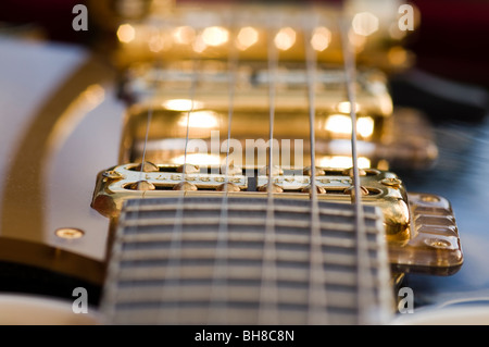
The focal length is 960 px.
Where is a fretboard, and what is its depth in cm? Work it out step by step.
Pixel: (243, 263)
Opposite edges: (111, 261), (387, 265)
Apparent span = √((387 − 111)² + (265 − 261)²) = 276 px
Actual span ≈ 5.6 cm
Distance from the camera = focal length × actual span / apparent span = 960 × 5.6 / 276 = 19.5 cm
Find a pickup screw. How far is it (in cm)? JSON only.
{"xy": [69, 233], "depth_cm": 21.4}
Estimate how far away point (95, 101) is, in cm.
28.7
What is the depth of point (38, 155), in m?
0.250
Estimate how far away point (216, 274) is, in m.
0.192
